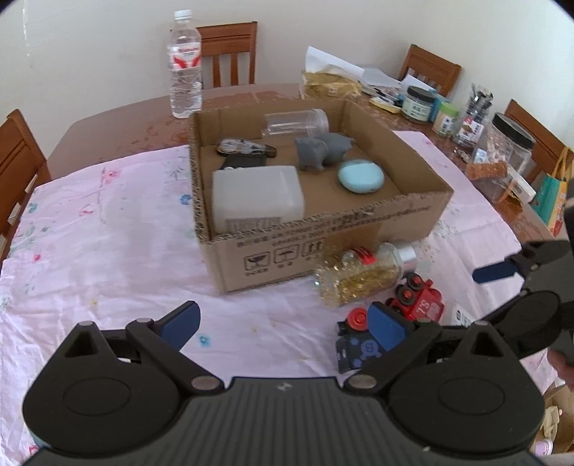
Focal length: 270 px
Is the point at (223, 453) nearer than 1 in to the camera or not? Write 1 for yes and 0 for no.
0
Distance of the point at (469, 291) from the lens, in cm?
24.8
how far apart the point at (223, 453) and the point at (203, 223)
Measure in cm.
16.4
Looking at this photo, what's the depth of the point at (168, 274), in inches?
9.4
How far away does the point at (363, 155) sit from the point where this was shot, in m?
0.373
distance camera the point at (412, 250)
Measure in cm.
22.9
